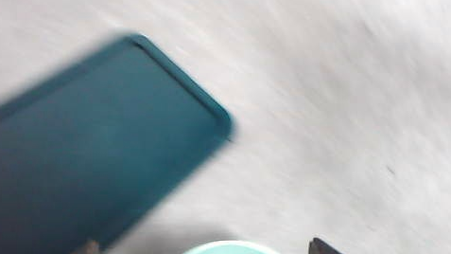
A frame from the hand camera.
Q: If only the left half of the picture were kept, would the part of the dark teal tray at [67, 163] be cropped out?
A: no
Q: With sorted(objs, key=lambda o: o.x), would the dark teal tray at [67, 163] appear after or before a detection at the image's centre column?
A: before
